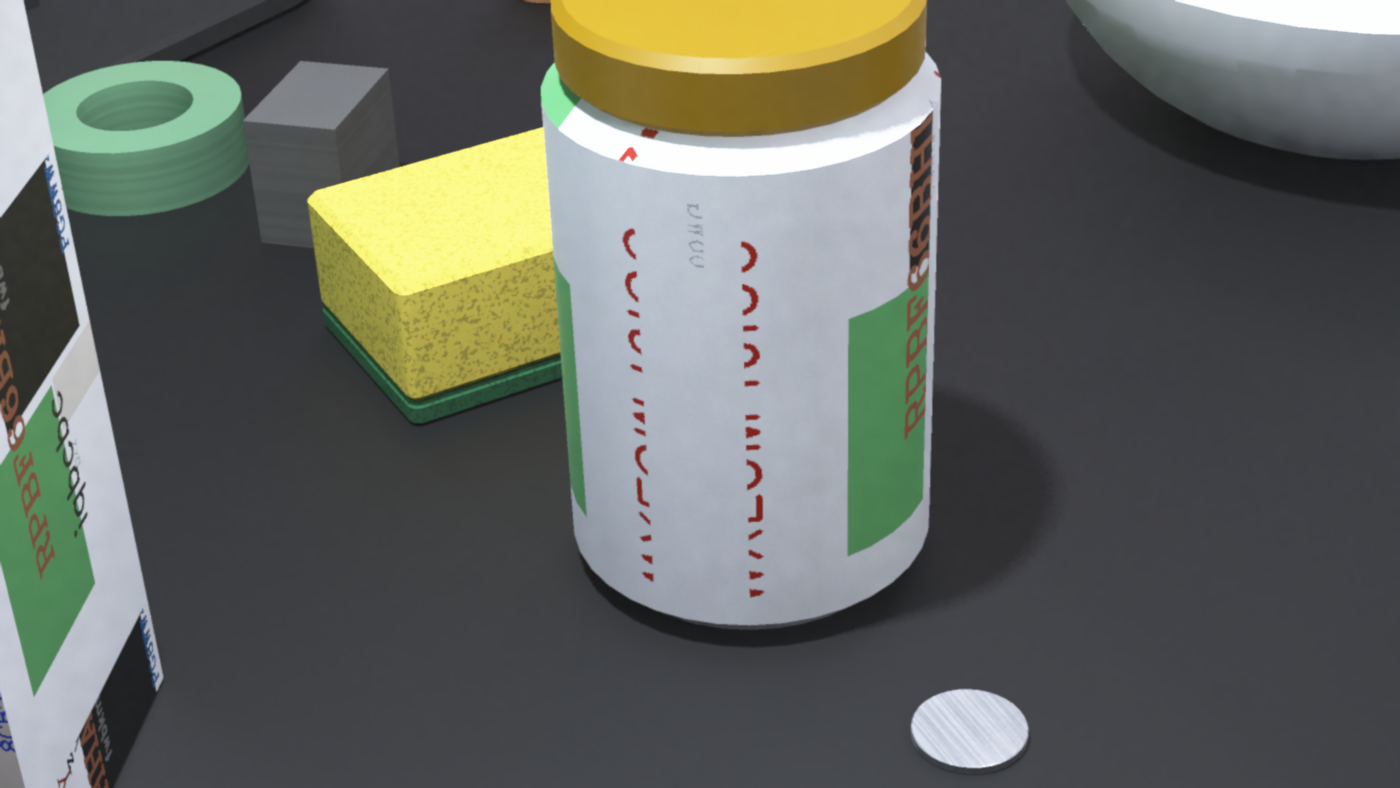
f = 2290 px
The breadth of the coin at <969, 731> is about 0.02 meters.
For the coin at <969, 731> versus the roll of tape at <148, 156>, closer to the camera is the coin.
